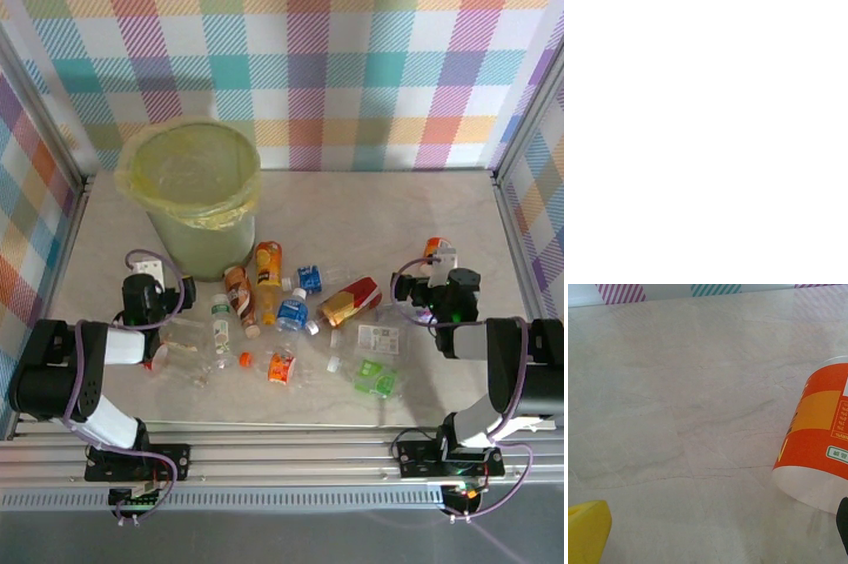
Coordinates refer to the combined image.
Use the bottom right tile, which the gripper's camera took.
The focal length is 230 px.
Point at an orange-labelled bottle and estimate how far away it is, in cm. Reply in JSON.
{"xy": [837, 433], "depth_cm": 11.5}
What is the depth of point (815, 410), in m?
0.130
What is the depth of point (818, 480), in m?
0.113
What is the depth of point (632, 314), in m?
0.381
